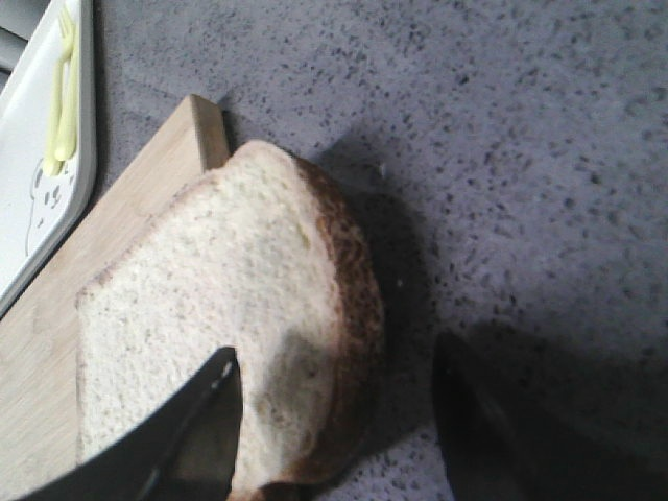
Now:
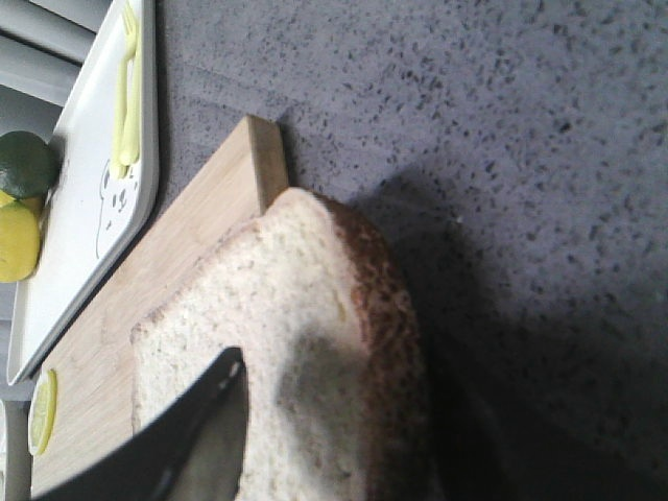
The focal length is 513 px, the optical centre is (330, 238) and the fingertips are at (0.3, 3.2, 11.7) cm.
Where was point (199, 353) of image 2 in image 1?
[153, 302]
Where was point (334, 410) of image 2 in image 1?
[300, 321]
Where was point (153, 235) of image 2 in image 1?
[92, 218]
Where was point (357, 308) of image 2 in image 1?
[322, 234]
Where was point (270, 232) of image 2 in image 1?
[230, 182]
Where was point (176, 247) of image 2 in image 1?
[118, 224]
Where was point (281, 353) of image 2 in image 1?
[243, 285]
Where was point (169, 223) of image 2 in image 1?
[109, 204]
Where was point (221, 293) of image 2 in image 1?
[176, 244]
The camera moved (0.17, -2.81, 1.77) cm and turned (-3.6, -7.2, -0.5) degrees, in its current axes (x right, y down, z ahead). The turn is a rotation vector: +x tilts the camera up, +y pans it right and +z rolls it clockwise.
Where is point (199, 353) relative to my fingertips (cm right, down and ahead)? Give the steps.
In image 1: (153, 302)
Lens distortion: small
With the camera's turn undone = (153, 302) rotated by (3.6, 7.2, 0.5) degrees = (223, 267)
Shift in y = 267 − 353 = -86 px
Pixels from centre = 267 − 238 = 29 px
Depth = (focal length × move down − pixels from centre × move ahead) / shift = (513 × (-2.81) − 29 × 1.77) / (-86) = (-1441.53 − 51.33) / (-86) = -1492.86 / (-86) = 17.4 cm
Right of the camera = (x − centre x) × depth / focal length = (199 − 330) × 17.4 / 513 = -4.4 cm
Down from the camera = (y − centre y) × depth / focal length = (353 − 238) × 17.4 / 513 = 3.9 cm
Offset = (right, down, depth) − fingertips = (-4.4, 3.9, 17.4) − (0.3, 3.2, 11.7) = (-4.7, 0.7, 5.7) cm
Between the fingers? no
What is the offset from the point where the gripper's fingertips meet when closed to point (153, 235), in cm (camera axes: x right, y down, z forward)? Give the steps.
In image 1: (92, 218)
Lens distortion: small
With the camera's turn undone = (92, 218) rotated by (3.6, 7.2, 0.5) degrees = (166, 186)
Shift in y = 186 − 235 = -49 px
Pixels from centre = 186 − 238 = -52 px
Depth = (focal length × move down − pixels from centre × move ahead) / shift = (513 × (-2.81) − (-52) × 1.77) / (-49) = (-1441.53 − (-92.04)) / (-49) = -1349.49 / (-49) = 27.5 cm
Right of the camera = (x − centre x) × depth / focal length = (153 − 330) × 27.5 / 513 = -9.5 cm
Down from the camera = (y − centre y) × depth / focal length = (235 − 238) × 27.5 / 513 = -0.2 cm
Offset = (right, down, depth) − fingertips = (-9.5, -0.2, 27.5) − (0.3, 3.2, 11.7) = (-9.8, -3.4, 15.8) cm
Between the fingers? no
